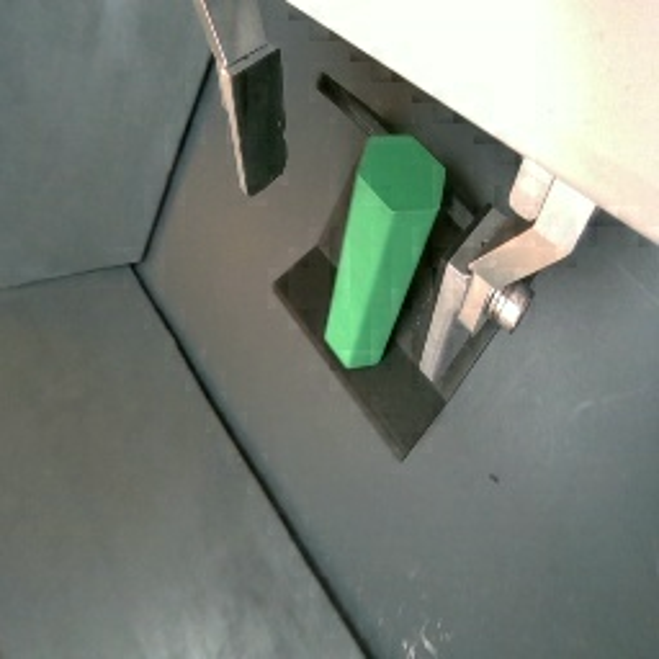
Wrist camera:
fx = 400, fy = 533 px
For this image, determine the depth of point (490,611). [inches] about 9.7 in
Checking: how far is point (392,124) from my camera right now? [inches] about 10.0 in
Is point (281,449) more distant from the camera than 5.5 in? yes
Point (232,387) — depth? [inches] about 13.8 in
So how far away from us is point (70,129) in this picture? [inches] about 13.5 in
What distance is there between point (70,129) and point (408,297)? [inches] about 12.0 in
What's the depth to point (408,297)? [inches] about 10.0 in
